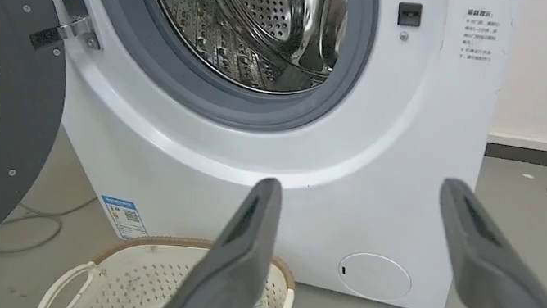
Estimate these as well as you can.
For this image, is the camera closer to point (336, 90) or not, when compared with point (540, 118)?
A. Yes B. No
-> A
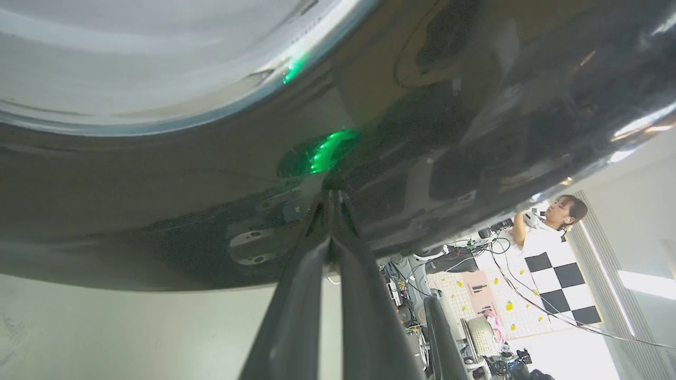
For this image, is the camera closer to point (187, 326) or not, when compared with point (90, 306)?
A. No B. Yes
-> A
